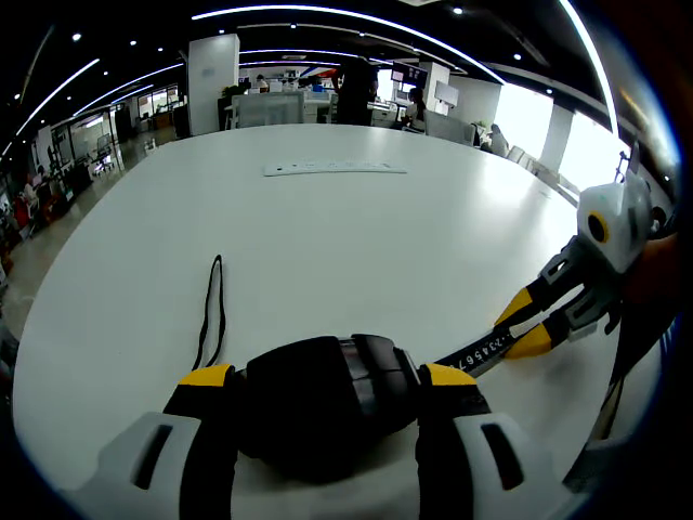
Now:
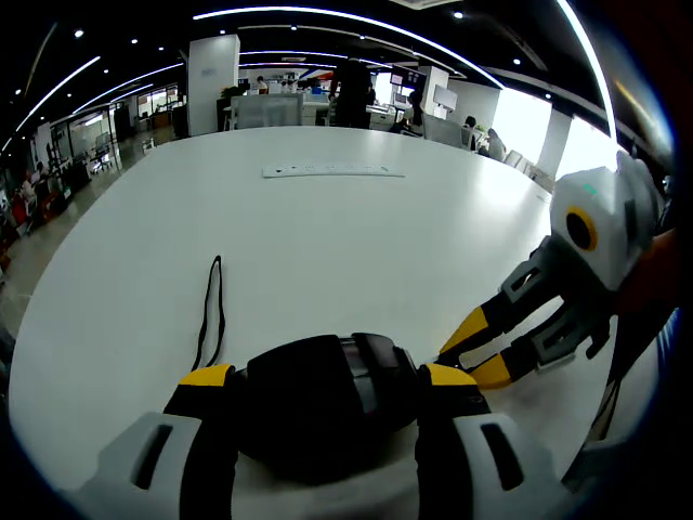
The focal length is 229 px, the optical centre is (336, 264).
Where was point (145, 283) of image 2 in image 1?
[146, 283]
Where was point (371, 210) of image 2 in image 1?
[373, 207]
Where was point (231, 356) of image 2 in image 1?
[231, 356]
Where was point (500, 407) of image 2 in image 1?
[504, 407]
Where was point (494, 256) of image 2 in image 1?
[497, 252]
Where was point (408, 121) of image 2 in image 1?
[410, 118]
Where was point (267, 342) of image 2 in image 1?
[268, 342]
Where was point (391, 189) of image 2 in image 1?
[393, 185]
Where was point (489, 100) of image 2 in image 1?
[491, 95]
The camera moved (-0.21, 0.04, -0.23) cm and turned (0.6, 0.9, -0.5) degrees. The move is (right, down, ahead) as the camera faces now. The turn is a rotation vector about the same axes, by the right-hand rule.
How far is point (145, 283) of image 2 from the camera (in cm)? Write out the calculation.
In image 1: (146, 283)
Lens distortion: too large to triangulate
Estimated depth ≈ 17.5 cm
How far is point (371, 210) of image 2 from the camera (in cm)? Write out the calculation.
In image 1: (373, 207)
Lens distortion: small
With the camera's turn undone = (373, 207) rotated by (-0.6, -0.9, 0.5) degrees = (370, 210)
Disparity in x = 370 - 371 = -1 px, too small to triangulate
Estimated depth ≈ 31.8 cm
